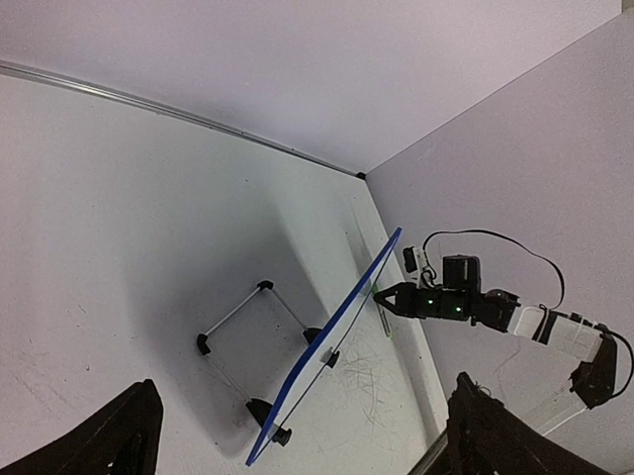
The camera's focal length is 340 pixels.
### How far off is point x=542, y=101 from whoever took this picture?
~28.0 inches.

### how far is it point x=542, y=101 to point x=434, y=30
~15.6 inches.

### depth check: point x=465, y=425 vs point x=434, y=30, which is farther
Point x=434, y=30.

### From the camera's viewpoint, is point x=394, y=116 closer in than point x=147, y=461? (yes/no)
No.

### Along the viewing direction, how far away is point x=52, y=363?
~9.4 inches.

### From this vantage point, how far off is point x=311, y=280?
~23.4 inches.

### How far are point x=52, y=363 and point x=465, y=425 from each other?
~13.2 inches.

